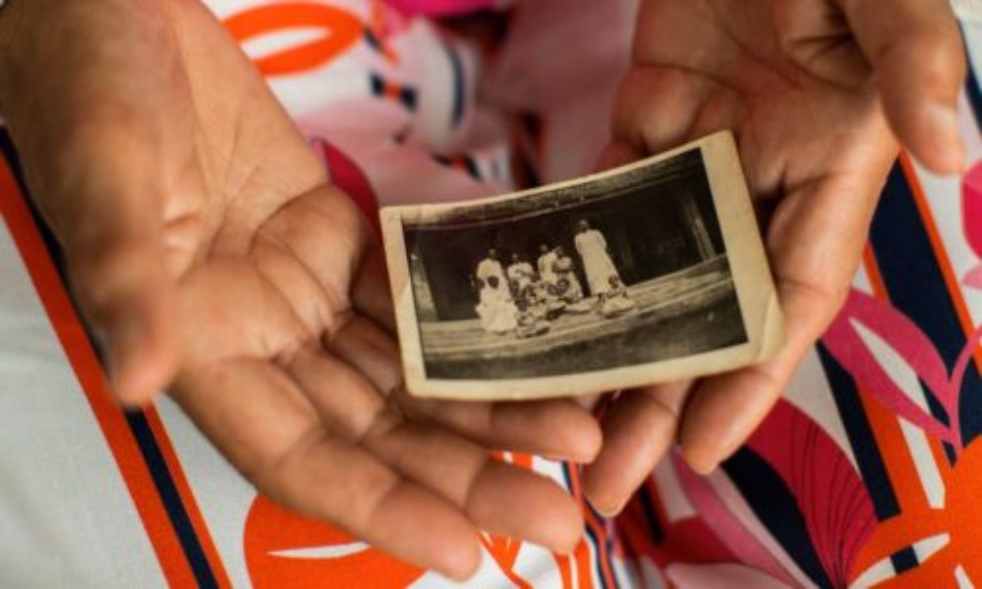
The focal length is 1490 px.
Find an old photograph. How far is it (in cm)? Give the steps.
Position in the image: (576, 285)
Opposite edges: (399, 313), (757, 258)
Span in pixels = √((757 − 399)² + (313 − 258)²) = 362 px
True span ≈ 10.3 cm
Depth = focal length × true span ÷ span in pixels = 1490 × 10.3 ÷ 362 = 42.4 cm
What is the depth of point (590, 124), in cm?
56.0
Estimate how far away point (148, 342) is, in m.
0.34
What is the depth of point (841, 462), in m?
0.44
